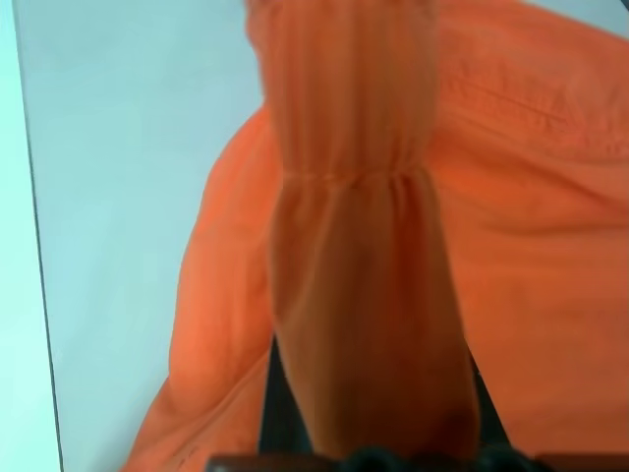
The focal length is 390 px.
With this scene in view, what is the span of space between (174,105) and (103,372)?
0.559 ft

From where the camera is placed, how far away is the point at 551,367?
0.160 m

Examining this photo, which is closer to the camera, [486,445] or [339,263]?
[486,445]

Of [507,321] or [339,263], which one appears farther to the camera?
[507,321]

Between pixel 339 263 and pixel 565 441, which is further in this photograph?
pixel 565 441

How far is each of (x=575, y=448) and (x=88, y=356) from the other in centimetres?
24.8

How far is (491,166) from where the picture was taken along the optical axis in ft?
0.556

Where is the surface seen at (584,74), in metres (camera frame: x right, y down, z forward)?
(0.141, -0.084, 0.201)

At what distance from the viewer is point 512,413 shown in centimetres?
15.8

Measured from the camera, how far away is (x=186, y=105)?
25.2 centimetres

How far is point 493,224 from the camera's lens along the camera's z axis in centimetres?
16.9

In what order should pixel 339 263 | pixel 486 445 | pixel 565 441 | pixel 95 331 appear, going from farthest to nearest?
pixel 95 331 > pixel 565 441 > pixel 339 263 > pixel 486 445

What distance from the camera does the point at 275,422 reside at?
7.2cm

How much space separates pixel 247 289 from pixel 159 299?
96 millimetres

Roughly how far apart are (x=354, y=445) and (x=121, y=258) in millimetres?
207

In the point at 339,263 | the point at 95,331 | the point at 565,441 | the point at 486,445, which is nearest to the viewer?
the point at 486,445

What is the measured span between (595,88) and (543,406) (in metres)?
0.162

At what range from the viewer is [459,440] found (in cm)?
7.1

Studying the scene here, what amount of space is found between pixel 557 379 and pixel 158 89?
0.904ft

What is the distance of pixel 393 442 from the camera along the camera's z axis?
0.074 m

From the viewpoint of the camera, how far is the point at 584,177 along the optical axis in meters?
0.171

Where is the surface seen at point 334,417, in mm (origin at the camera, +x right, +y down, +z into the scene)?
(4, 36, 77)

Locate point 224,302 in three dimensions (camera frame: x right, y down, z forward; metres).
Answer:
(-0.036, 0.027, 0.158)
